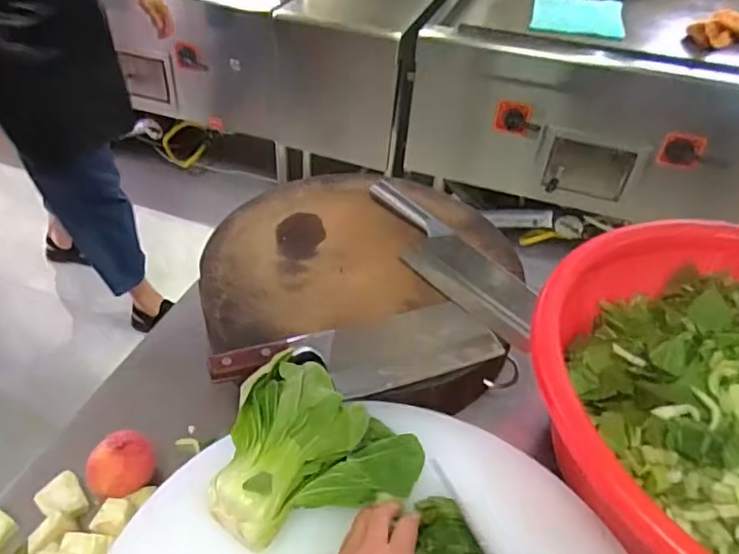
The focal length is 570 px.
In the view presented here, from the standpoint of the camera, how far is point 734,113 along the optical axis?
159.3cm

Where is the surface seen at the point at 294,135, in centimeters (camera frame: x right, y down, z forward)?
(-32.0, -59.7, 238.2)

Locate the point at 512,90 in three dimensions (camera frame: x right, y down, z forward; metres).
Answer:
(0.524, -0.692, 2.161)

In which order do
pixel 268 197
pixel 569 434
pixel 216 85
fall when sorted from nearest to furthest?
pixel 569 434 → pixel 268 197 → pixel 216 85

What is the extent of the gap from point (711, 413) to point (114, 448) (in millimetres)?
529

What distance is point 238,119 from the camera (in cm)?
230.7

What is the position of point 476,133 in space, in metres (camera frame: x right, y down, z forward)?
(0.428, -0.582, 2.347)

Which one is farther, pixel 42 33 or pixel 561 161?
pixel 561 161

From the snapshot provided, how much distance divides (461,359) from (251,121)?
191.6 centimetres

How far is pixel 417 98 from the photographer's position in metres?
2.291

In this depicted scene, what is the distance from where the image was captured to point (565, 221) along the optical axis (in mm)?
1878

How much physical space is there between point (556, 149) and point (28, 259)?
1776 mm

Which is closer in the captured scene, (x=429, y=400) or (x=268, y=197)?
(x=429, y=400)

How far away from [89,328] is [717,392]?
173.5 centimetres

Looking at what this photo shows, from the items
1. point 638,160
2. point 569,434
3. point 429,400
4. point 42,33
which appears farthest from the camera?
point 638,160

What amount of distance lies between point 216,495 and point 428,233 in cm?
44.8

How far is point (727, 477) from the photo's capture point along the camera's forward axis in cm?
46.1

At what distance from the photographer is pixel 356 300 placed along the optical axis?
698 mm

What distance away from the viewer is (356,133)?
2.393 m

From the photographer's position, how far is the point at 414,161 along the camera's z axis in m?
2.472

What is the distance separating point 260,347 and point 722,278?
533 mm

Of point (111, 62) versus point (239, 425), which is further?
point (111, 62)

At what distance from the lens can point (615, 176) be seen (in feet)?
5.561
